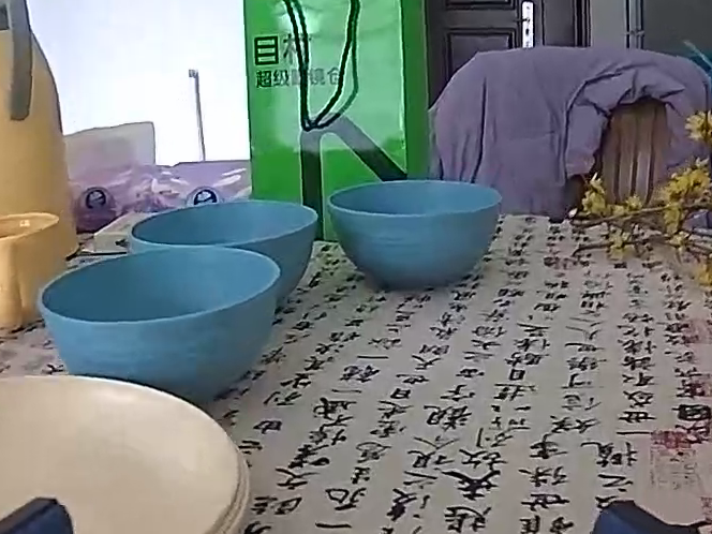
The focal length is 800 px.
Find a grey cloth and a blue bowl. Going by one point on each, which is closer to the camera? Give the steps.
Grey cloth: pixel (521, 117), depth ≈ 137.5 cm
Blue bowl: pixel (414, 234), depth ≈ 62.0 cm
Depths: 62.0 < 137.5
Closer to the camera: blue bowl
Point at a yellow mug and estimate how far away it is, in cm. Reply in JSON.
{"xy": [14, 253], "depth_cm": 59.6}
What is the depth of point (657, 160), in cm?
127.1
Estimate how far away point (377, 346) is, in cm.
55.6
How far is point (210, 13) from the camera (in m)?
3.00
